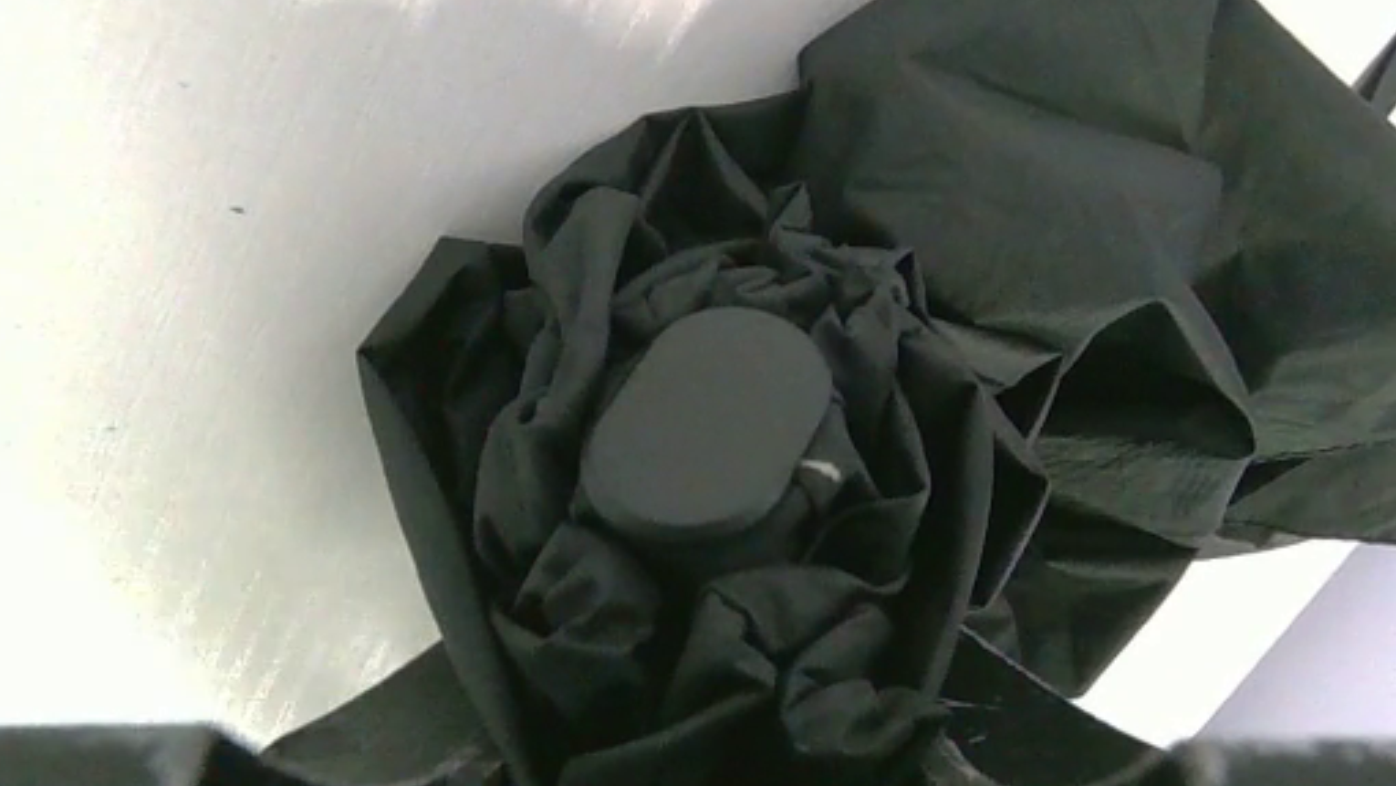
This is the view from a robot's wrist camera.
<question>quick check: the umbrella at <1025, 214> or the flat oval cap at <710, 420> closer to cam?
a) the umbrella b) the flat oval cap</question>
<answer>b) the flat oval cap</answer>
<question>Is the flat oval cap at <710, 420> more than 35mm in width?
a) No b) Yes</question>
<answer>a) No</answer>
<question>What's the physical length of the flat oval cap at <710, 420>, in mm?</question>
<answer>22mm</answer>
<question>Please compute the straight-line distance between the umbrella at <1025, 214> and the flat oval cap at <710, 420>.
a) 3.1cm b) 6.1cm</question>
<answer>b) 6.1cm</answer>
